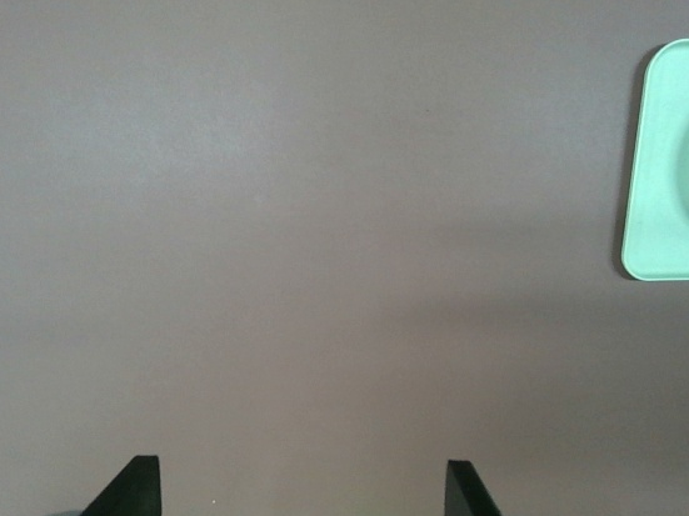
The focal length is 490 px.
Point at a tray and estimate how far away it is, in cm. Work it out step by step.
Pixel: (675, 239)
Edge pixels: (675, 41), (675, 279)
Apparent size = 279 - 41 = 238 px
True size: about 26.7 cm
Depth = focal length * true size / apparent size = 490 * 26.7 / 238 = 55.0 cm
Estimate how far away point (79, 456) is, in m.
0.682
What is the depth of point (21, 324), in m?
0.633
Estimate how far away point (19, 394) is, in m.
0.659
